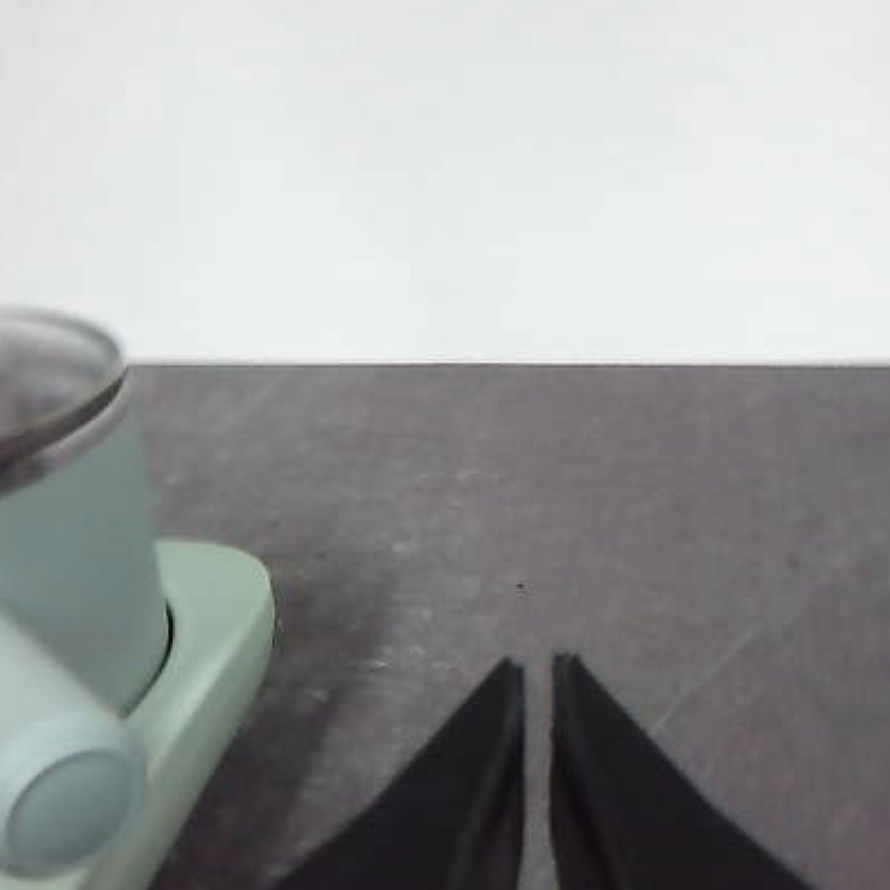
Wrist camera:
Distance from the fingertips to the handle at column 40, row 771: 4.2 inches.
